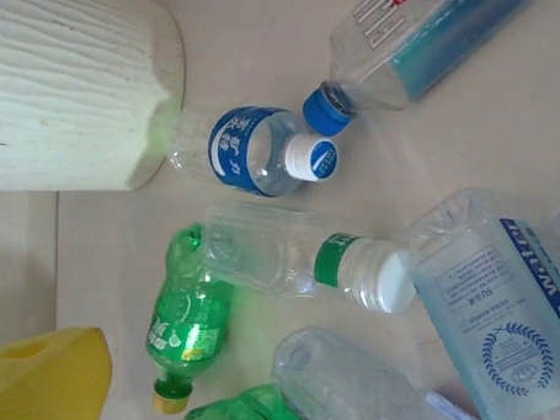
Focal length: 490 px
**To make the centring error on the green bottle seen at (186, 336) worse, should the camera be rotated right or left?**
right

**Suppose a half-photo thumbnail must exclude the green bottle seen at (186, 336). Which half, right or left, should it show?**
right

**Scanning the photo bottom row first and moving up, which gets encountered earlier, the blue-labelled bottle seen at (262, 152) or the green bottle seen at (186, 336)?**
the green bottle

